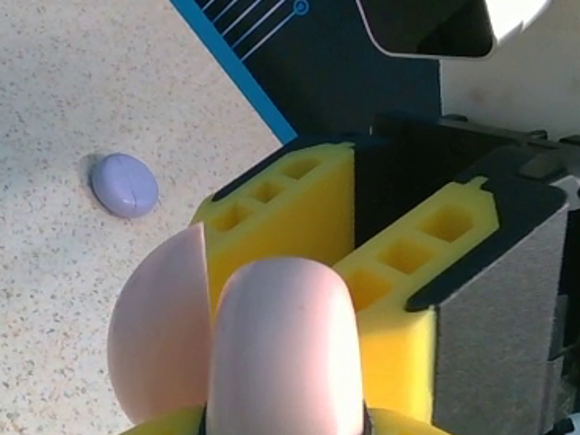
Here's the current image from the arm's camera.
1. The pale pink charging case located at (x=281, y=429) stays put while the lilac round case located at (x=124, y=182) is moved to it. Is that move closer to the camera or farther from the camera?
closer
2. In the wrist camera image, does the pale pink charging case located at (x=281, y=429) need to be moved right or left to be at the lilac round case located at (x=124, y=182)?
left
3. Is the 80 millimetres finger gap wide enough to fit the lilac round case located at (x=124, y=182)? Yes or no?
yes
